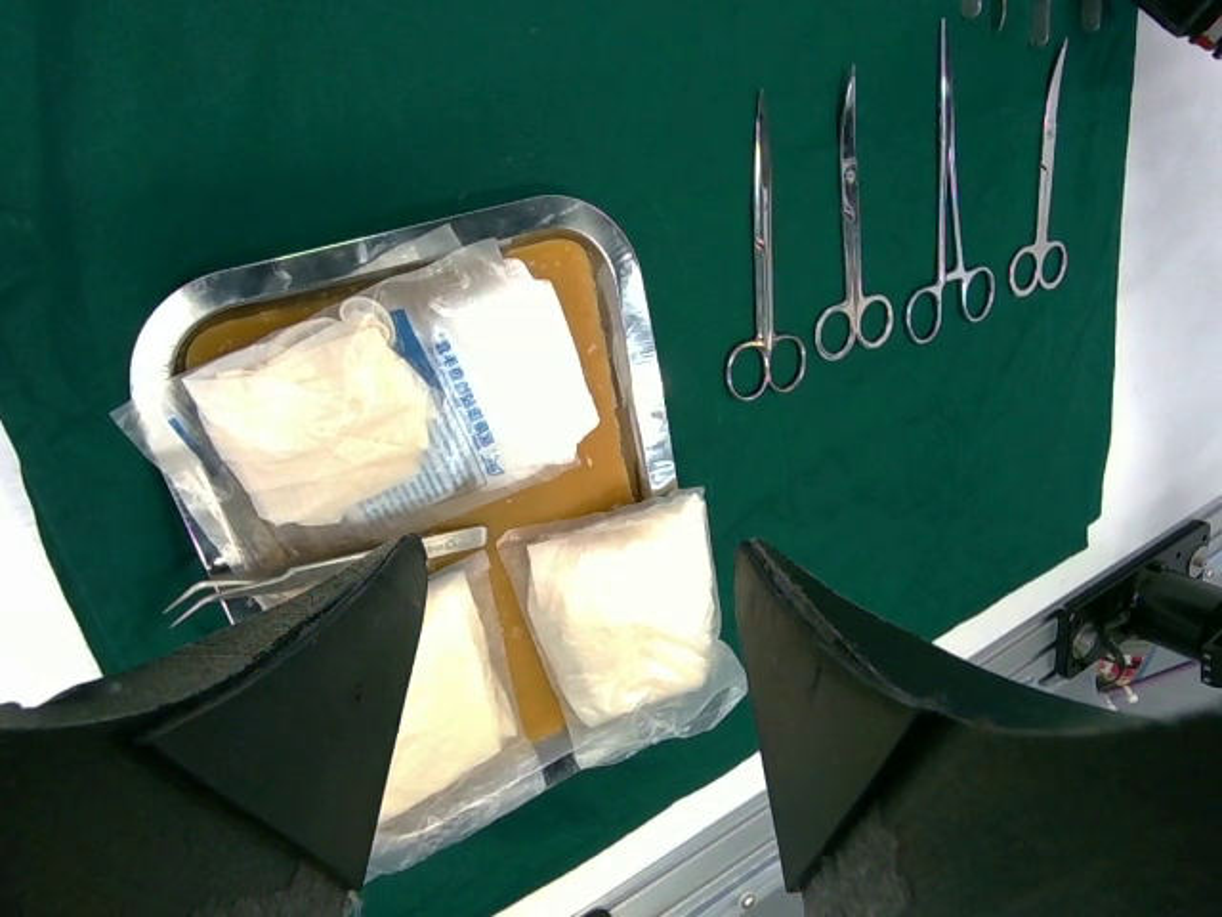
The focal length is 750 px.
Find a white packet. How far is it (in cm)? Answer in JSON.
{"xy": [617, 587], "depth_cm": 32.6}
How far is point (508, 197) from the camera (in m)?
0.28
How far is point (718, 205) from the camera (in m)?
0.33
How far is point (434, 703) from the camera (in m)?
0.30
